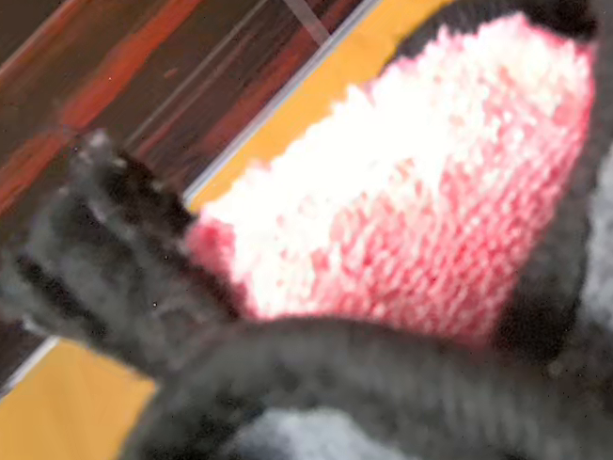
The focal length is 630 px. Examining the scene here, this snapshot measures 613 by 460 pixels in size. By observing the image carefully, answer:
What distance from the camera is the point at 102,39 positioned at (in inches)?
24.64

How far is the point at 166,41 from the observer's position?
2.128 ft

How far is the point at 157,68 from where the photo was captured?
0.66 metres

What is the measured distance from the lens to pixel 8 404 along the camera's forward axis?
2.185 ft

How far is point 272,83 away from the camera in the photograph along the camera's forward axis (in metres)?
0.71
